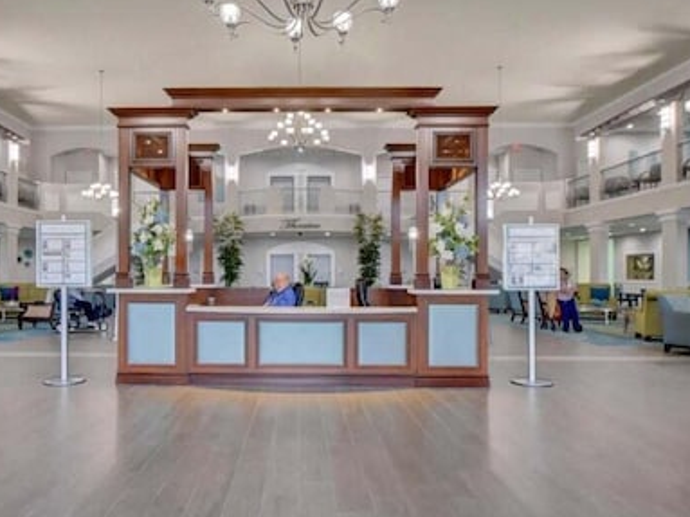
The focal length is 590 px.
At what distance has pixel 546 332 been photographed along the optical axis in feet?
36.7

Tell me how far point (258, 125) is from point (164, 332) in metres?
11.2

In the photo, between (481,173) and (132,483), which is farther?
(481,173)

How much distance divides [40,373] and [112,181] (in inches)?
508

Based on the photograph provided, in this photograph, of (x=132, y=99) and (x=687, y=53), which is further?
(x=132, y=99)

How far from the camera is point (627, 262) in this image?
19.1 meters

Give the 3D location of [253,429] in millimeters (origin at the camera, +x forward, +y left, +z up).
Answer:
(4027, 643, -1183)

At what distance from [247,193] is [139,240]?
12.1 metres

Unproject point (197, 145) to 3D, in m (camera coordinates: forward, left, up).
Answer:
(7.42, 1.92, 1.46)

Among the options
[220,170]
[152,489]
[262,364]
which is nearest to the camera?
[152,489]

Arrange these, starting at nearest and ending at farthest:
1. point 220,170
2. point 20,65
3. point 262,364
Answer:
point 262,364 → point 20,65 → point 220,170

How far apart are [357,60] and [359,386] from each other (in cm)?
736

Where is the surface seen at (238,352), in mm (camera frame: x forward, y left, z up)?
(5636, 1041, -909)

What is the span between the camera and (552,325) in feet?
39.2

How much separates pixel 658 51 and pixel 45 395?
1135 cm

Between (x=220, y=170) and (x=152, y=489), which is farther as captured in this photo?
(x=220, y=170)

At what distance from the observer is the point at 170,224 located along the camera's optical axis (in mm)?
6112

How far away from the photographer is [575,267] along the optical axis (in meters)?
20.4

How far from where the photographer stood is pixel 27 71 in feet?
36.6

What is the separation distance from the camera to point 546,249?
6.06 m

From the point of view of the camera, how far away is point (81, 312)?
404 inches

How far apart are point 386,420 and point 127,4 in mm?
7179

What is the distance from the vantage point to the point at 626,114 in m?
13.6
